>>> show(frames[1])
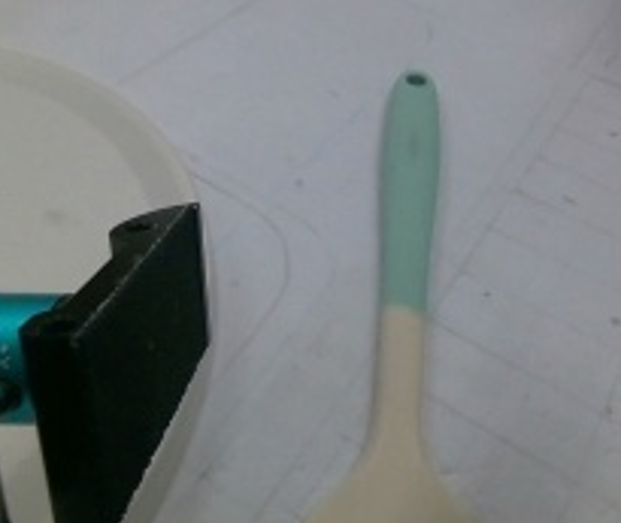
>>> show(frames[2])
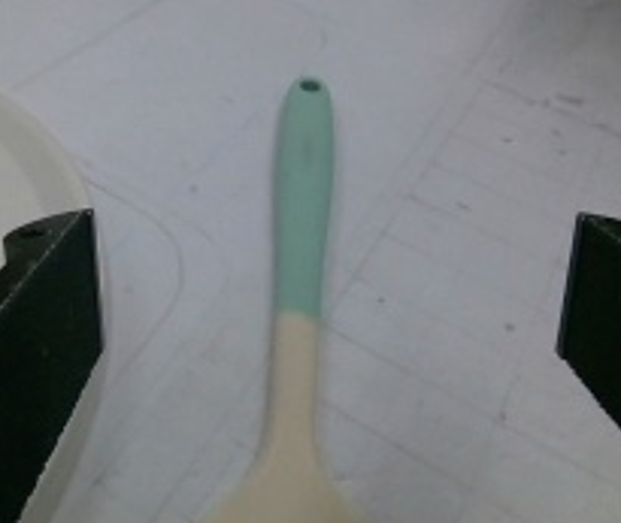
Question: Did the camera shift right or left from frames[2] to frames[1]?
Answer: left

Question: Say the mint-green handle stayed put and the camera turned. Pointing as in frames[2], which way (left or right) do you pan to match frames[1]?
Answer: left

